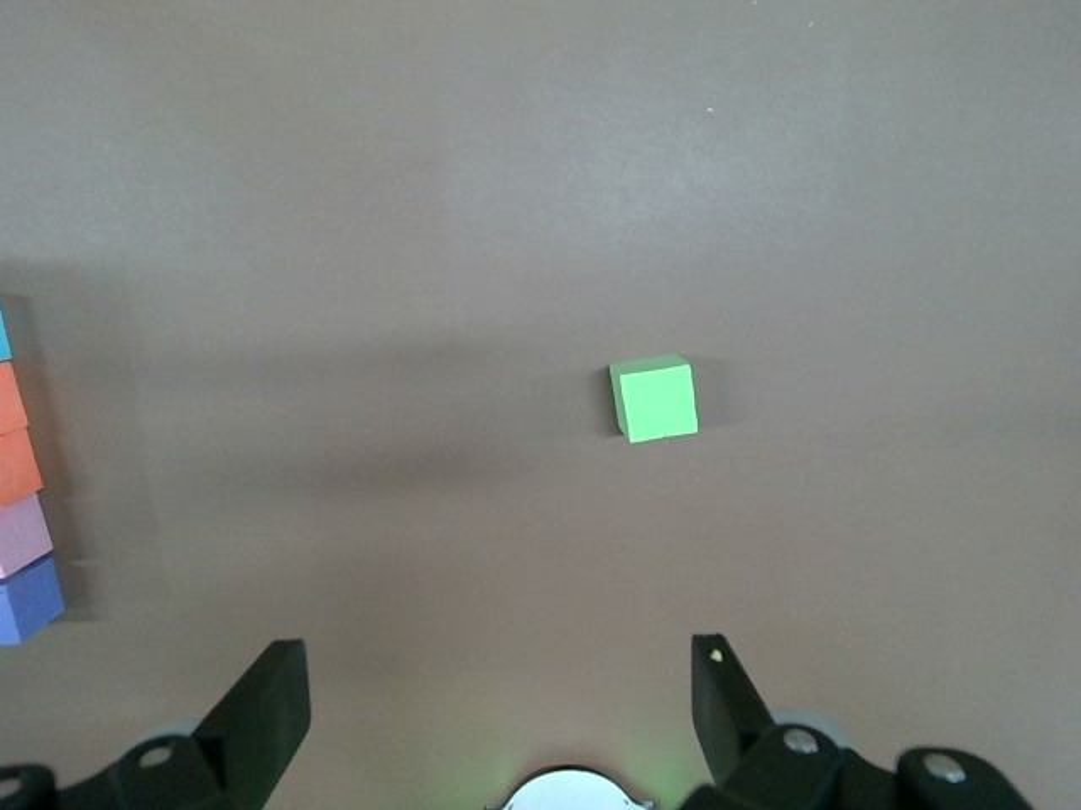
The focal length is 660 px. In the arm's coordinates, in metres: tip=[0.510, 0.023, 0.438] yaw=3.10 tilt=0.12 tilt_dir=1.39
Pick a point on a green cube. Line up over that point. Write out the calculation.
Green cube: at (654, 388)
Where the gripper would land: (535, 361)
Offset right in the picture ≈ 0.100 m
Offset up in the picture ≈ -0.015 m
Picture right, in the arm's axes = (cos(yaw), sin(yaw)) = (cos(3.10), sin(3.10)) = (-0.999, 0.042)
Picture up, in the arm's axes = (-sin(yaw), cos(yaw)) = (-0.042, -0.999)
Move = offset right × picture right + offset up × picture up = 0.100 × (-0.999, 0.042) + (-0.015) × (-0.042, -0.999) = (-0.099, 0.019) m
New position = tip + move = (0.510, 0.023) + (-0.099, 0.019) = (0.411, 0.042) m
Distance to move = √((-0.099)² + 0.019²) = 0.101 m
Lined up to begin with (within 0.02 m)? 0.101 ≥ 0.02, so no
